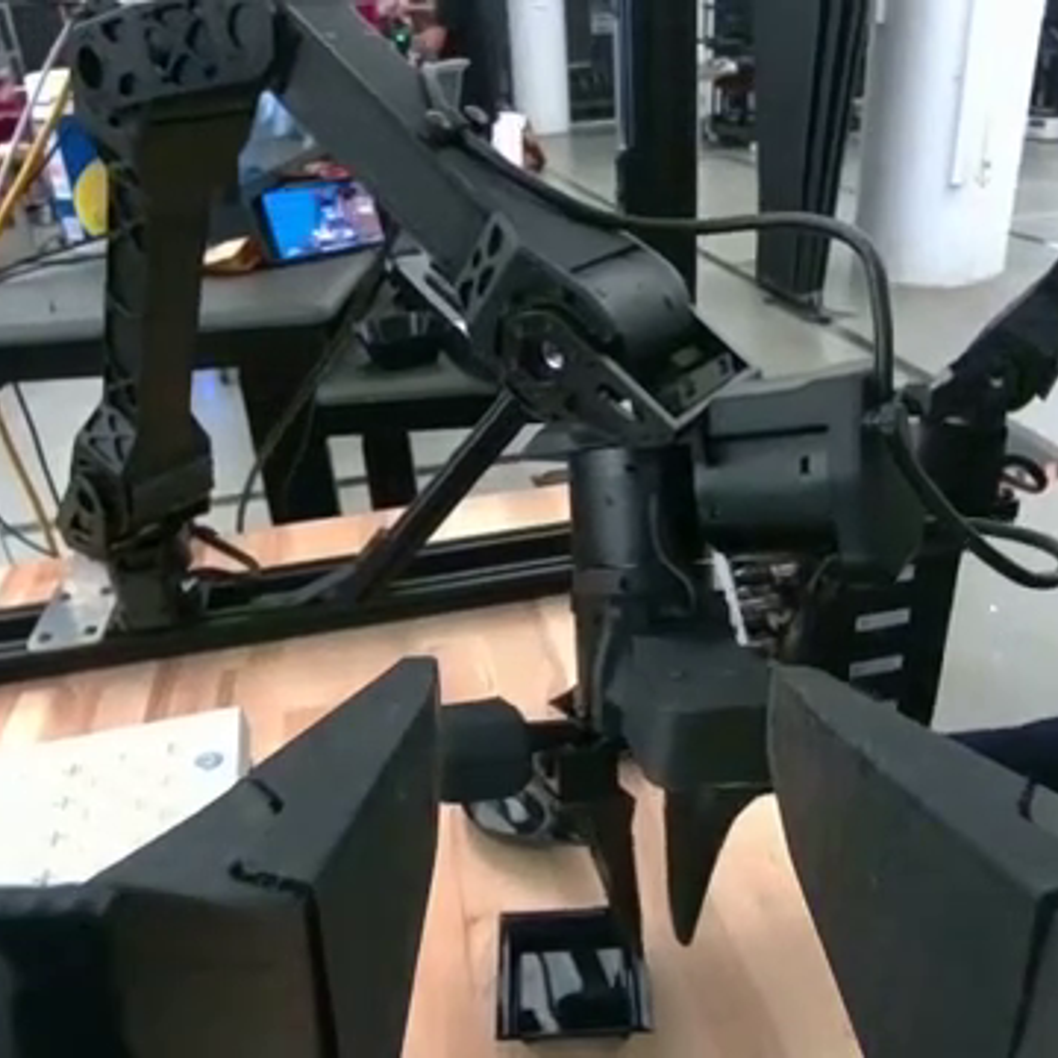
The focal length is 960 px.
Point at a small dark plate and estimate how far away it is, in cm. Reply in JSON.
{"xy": [574, 985], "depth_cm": 40.4}
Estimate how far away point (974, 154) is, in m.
3.675
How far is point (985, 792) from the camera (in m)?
0.074
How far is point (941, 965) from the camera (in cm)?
7.1
